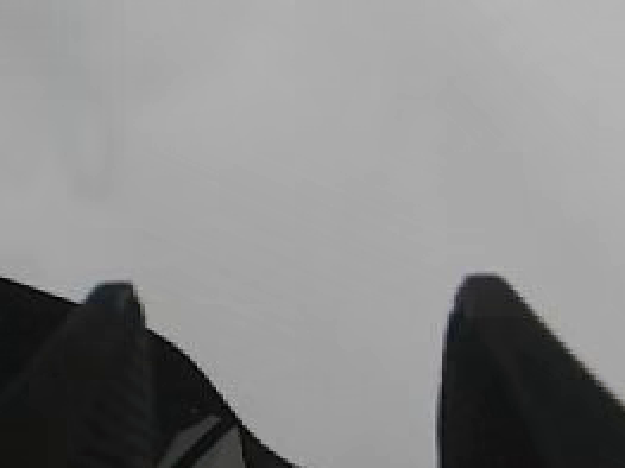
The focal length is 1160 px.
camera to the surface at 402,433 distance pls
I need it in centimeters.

Somewhere near 36.6 centimeters.

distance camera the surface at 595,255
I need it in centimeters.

Roughly 35.5 centimeters from the viewpoint.

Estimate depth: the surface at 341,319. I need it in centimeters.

Looks like 36.1 centimeters.

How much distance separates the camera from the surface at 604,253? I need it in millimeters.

The depth is 354 millimeters.

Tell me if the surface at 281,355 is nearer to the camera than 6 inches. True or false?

false

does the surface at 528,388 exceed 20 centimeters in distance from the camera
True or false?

false

